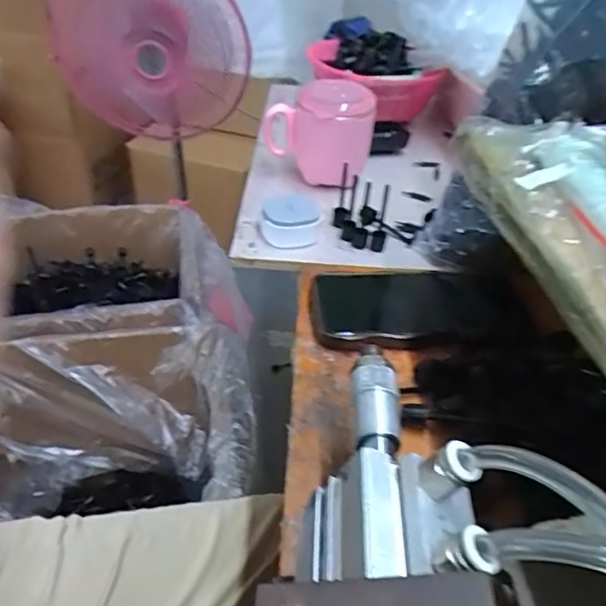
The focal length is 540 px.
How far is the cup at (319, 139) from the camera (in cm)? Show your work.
Edges: (262, 132), (373, 132)
Actual size ≈ 11.6 cm
Size in the image = 373 - 262 = 111 px
Depth = focal length × actual size / size in the image = 540 × 11.6 / 111 = 56.4 cm
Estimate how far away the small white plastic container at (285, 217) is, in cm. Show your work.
Edges: (258, 220), (321, 220)
Actual size ≈ 5.8 cm
Size in the image = 321 - 258 = 63 px
Depth = focal length × actual size / size in the image = 540 × 5.8 / 63 = 49.7 cm
